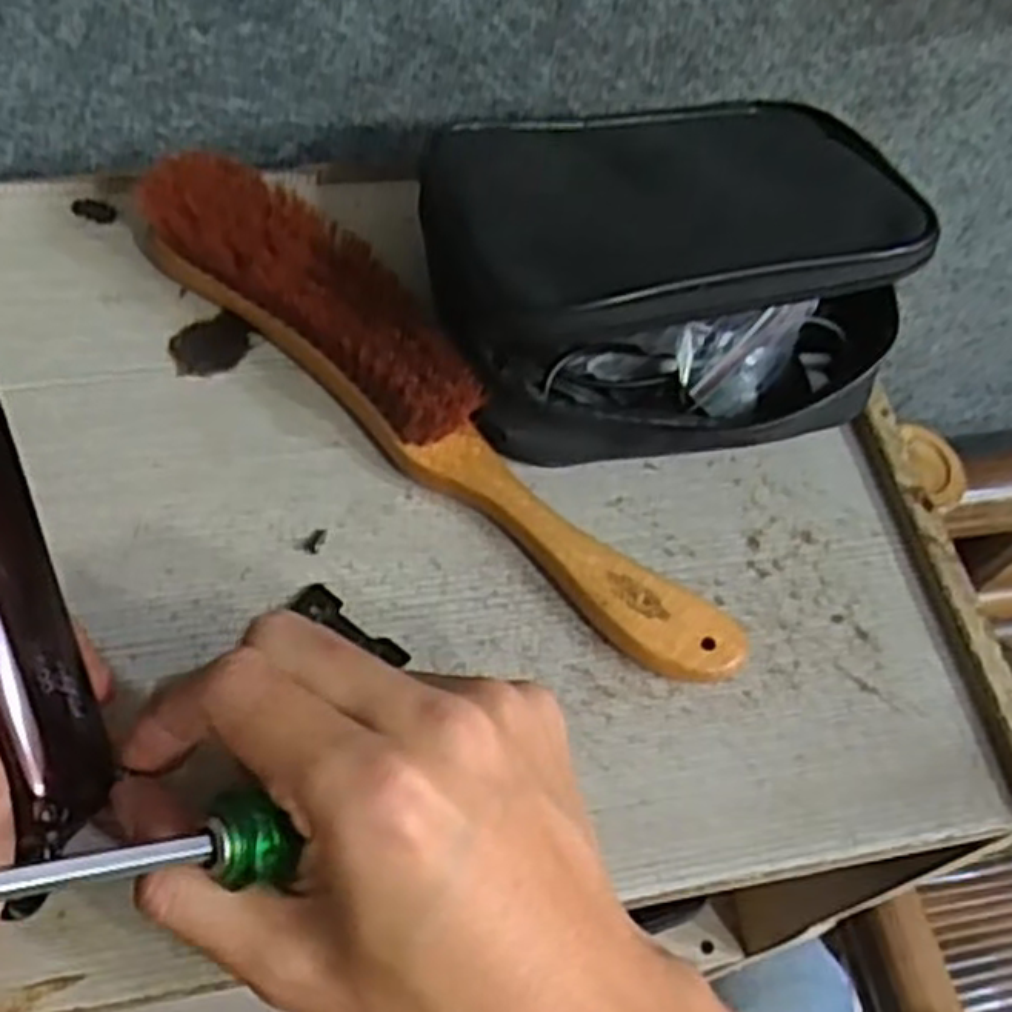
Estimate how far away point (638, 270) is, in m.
0.340
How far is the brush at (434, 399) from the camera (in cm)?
37.1
